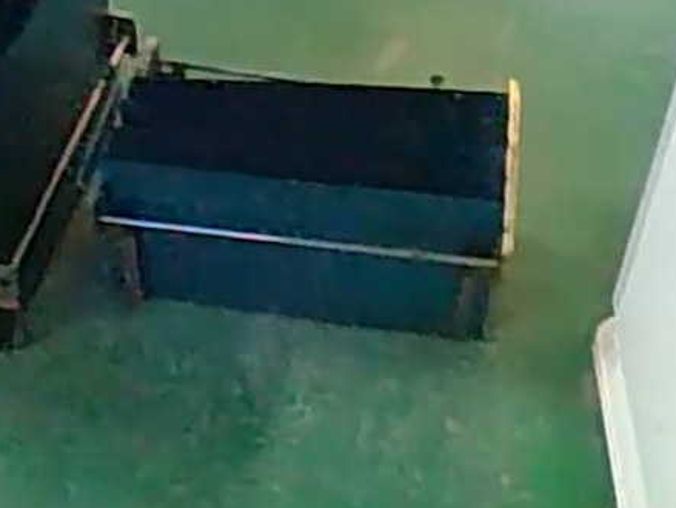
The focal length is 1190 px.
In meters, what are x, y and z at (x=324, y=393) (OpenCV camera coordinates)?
(-0.022, 0.224, 1.920)

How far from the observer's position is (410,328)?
2.024 metres

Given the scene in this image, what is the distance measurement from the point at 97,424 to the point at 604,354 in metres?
0.814

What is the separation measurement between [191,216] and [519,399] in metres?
0.597

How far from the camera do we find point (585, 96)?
8.243 feet

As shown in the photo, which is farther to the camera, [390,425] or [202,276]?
[202,276]

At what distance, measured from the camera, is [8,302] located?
1811 mm

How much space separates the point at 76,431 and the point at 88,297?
10.18 inches

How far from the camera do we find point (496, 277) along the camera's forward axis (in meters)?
1.997

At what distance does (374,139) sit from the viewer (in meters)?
1.915

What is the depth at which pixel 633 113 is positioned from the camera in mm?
2460

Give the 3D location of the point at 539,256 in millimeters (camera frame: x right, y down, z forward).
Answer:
(344, 4, 2017)

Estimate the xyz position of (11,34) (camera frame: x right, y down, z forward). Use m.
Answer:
(-0.530, -0.357, 1.984)

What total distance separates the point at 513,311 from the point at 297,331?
0.364m

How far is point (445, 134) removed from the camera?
6.221ft

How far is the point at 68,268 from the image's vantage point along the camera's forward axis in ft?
6.809

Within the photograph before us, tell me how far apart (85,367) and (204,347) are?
192 mm

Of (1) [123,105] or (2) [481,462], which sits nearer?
(2) [481,462]

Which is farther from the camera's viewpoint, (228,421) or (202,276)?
(202,276)

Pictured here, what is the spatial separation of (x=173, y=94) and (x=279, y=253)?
32.7 cm

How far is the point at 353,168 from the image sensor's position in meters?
1.886
